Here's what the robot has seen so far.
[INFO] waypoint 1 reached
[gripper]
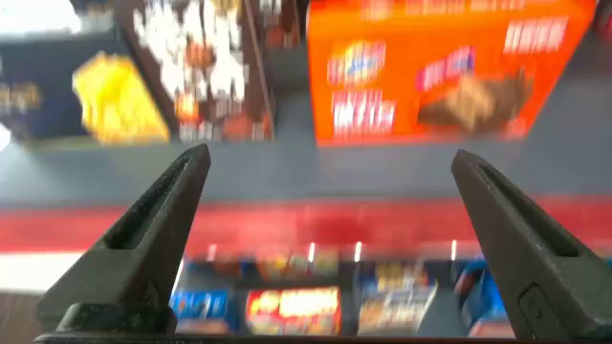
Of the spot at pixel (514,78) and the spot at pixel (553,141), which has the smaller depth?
the spot at pixel (514,78)
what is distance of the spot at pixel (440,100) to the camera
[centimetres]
21.5 cm
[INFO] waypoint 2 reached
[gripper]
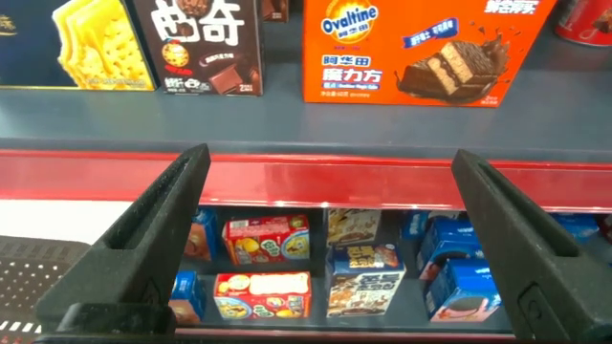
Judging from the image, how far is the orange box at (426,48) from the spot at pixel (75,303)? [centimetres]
23.7 cm
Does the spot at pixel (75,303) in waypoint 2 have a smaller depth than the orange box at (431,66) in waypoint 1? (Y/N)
Y
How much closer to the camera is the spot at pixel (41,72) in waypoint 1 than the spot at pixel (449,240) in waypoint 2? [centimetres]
25.7 cm
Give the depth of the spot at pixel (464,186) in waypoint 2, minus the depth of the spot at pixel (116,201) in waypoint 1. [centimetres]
-12.7 cm
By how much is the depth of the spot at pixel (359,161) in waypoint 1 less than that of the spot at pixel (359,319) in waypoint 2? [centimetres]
27.3 cm
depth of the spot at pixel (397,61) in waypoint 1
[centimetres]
19.5 cm
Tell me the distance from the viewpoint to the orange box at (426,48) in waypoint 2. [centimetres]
22.0 cm
